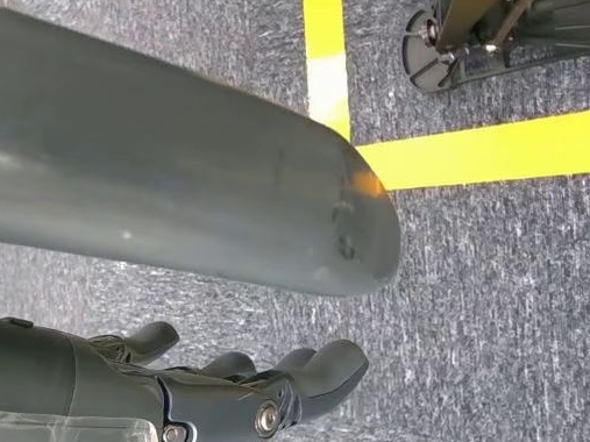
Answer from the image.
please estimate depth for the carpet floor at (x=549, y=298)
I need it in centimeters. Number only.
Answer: 54.4
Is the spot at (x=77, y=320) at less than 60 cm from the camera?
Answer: No.
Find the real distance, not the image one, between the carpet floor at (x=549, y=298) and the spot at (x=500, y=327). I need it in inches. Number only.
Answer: 2.3
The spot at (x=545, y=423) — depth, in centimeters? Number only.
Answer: 55.1
